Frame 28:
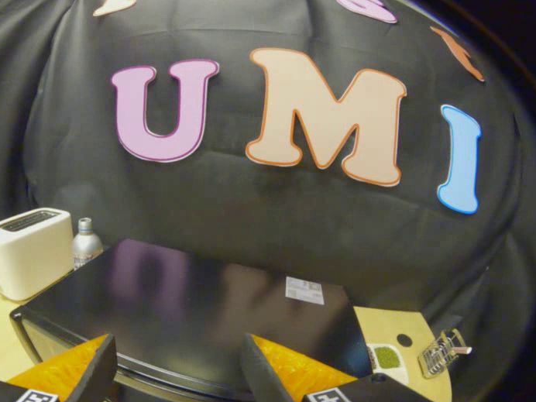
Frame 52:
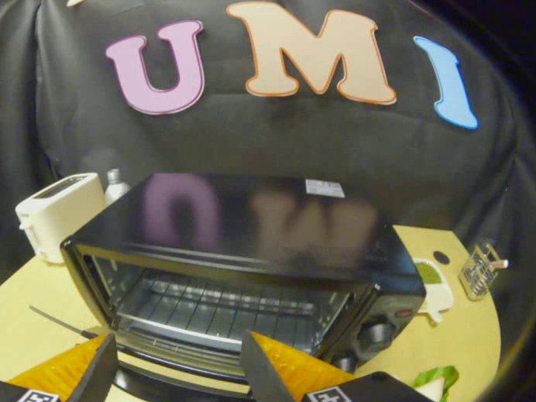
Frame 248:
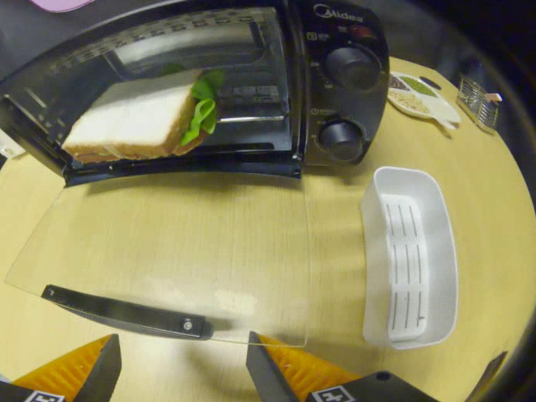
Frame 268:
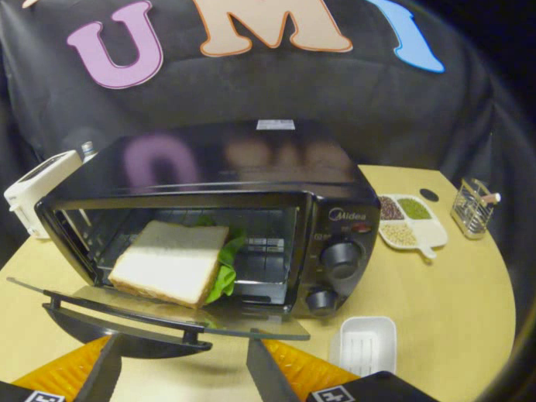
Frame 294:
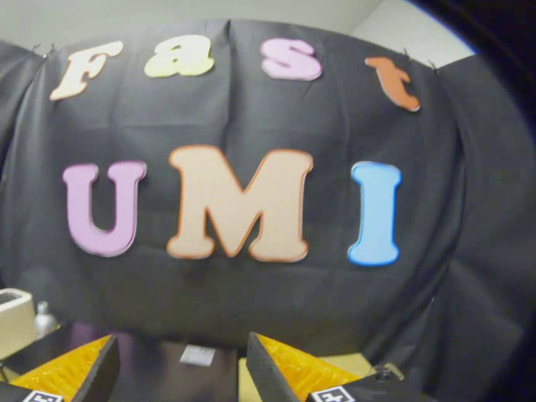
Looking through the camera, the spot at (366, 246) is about 67.7 cm away.
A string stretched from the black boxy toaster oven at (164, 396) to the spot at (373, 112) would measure 93.4 cm.
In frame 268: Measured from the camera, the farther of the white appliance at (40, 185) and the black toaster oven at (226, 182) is the white appliance.
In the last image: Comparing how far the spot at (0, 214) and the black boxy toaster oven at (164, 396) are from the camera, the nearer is the black boxy toaster oven at (164, 396).
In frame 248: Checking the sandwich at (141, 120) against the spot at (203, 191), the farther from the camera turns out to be the spot at (203, 191).
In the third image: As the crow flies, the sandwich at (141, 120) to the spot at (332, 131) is 14.2 cm.
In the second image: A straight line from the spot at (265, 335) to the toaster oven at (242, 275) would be 17.6 cm long.
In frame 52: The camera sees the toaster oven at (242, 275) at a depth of 17.7 cm.
